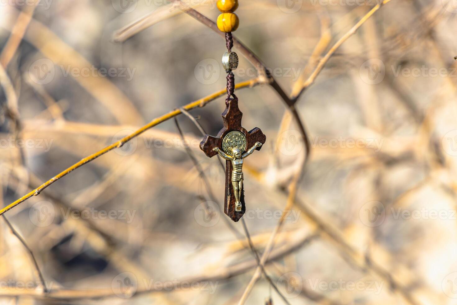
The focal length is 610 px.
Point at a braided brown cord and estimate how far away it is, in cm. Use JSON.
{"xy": [229, 72], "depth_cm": 21.5}
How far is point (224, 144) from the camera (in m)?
0.222
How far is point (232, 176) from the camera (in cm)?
22.6
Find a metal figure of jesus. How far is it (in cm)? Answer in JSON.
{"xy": [237, 169], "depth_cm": 22.6}
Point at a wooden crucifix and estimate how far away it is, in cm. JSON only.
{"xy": [233, 155], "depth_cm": 22.5}
